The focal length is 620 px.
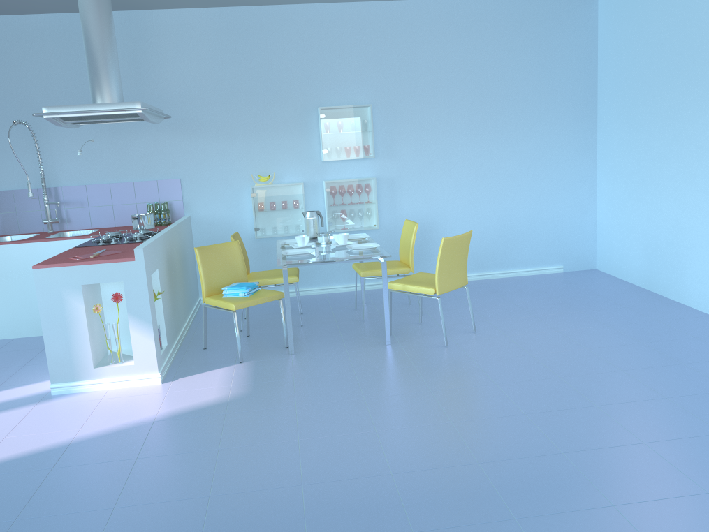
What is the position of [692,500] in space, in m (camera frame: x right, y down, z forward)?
(1.17, 0.81, 2.14)

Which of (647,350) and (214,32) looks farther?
(214,32)

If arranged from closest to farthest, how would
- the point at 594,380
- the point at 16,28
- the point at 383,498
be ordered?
the point at 383,498, the point at 594,380, the point at 16,28

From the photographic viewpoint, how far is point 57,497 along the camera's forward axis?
2425 millimetres

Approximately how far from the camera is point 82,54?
5059mm

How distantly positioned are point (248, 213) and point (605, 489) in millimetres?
3913

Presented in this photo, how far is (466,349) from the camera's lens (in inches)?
152

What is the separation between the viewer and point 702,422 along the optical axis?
270cm

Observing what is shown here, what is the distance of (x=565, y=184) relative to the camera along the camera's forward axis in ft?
18.9

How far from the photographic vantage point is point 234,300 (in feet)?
12.8

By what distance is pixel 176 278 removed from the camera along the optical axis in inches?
175

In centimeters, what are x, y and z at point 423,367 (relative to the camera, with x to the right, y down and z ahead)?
(40, 59, 359)

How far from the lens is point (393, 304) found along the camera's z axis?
5.11m

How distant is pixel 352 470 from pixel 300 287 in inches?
127

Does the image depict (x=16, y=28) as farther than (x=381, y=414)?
Yes

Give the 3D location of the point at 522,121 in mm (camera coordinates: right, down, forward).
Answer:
(1518, -1306, 5610)

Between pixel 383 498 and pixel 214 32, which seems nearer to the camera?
pixel 383 498

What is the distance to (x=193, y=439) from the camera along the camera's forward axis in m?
2.86

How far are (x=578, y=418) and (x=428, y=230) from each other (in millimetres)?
3056

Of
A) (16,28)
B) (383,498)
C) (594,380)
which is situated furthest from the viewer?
(16,28)

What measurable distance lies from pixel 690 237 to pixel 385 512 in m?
3.36

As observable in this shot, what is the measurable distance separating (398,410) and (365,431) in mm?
271

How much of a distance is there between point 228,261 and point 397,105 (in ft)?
7.27
